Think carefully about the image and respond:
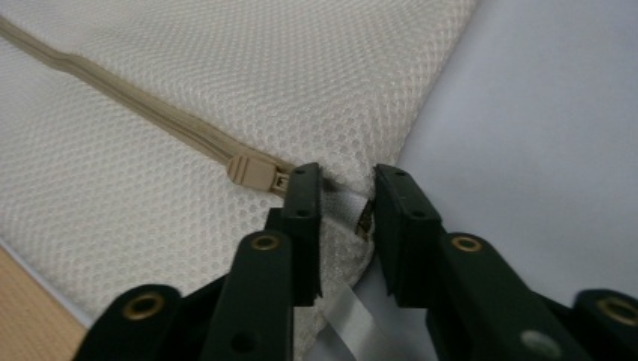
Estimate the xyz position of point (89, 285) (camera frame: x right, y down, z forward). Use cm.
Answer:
(-7.7, 3.5, 10.9)

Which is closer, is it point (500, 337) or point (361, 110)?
point (500, 337)

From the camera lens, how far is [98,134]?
0.148 metres

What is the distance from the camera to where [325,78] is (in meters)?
0.126

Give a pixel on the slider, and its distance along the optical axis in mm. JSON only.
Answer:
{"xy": [253, 173], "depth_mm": 104}

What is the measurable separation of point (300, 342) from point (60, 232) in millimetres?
102

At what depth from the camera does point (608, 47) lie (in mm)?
132

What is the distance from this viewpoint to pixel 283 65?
0.465 ft

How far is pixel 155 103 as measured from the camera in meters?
0.144

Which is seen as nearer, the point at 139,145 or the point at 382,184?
the point at 382,184

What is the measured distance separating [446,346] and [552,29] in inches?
5.75

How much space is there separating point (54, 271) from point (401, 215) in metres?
0.125

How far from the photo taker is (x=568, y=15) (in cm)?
14.1

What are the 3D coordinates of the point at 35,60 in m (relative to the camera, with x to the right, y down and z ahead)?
(-0.166, -0.070, 0.191)

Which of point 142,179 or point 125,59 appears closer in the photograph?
point 142,179

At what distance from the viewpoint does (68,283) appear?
11.3cm

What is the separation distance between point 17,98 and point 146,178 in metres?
0.119

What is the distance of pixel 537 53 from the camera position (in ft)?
0.459
